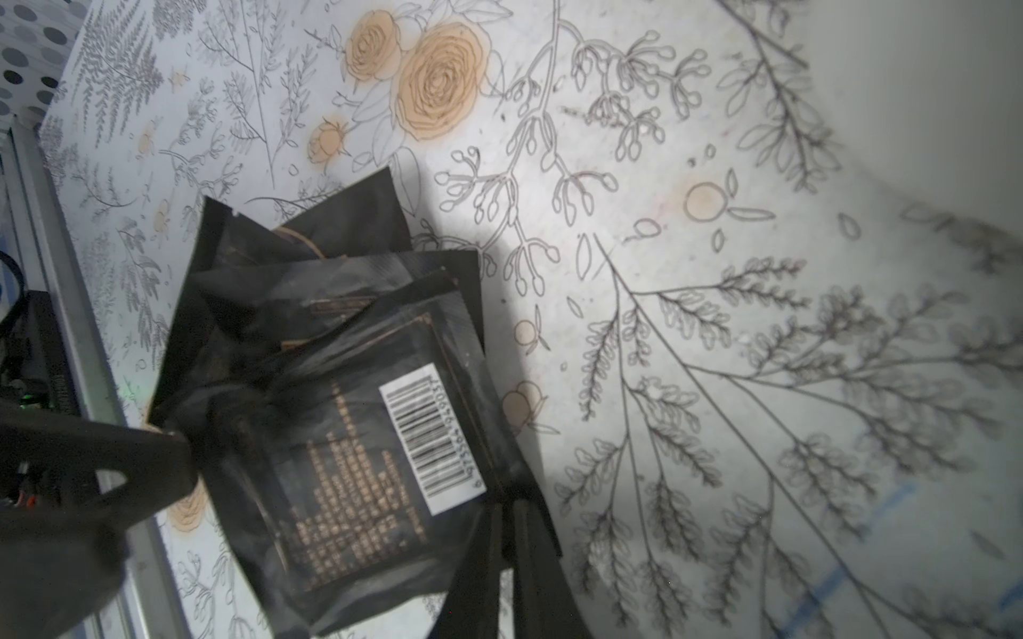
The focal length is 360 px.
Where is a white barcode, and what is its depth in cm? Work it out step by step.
Location: (424, 420)
Opposite edges: (405, 374), (460, 504)
Span in pixels = √((460 − 405)² + (504 − 374)²) = 141 px
Physical span ≈ 3.5 cm
Depth = focal length × physical span / span in pixels = 360 × 3.5 / 141 = 8.9 cm
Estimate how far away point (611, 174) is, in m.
0.097
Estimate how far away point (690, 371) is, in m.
0.085
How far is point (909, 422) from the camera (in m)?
0.068
